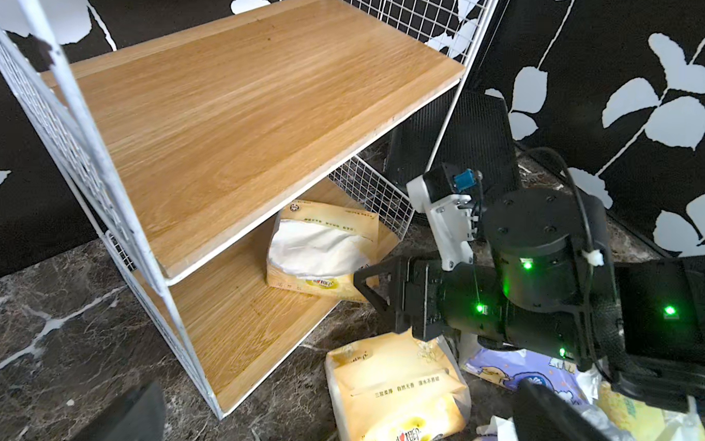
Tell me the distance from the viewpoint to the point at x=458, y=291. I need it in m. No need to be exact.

The point at x=458, y=291 appears at a camera distance of 0.30 m.

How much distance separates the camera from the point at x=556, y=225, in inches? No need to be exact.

The z-distance from the camera to the point at x=556, y=225 is 8 in.

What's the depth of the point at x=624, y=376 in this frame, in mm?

Seen from the camera, the point at x=624, y=376 lies at a depth of 222 mm.

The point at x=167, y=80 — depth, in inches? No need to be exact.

The range from the camera to the point at x=167, y=80 is 10 in.

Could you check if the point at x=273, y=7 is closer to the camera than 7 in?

Nope.

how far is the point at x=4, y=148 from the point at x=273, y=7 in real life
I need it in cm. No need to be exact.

The point at x=4, y=148 lies at a distance from the point at x=273, y=7 of about 30 cm.

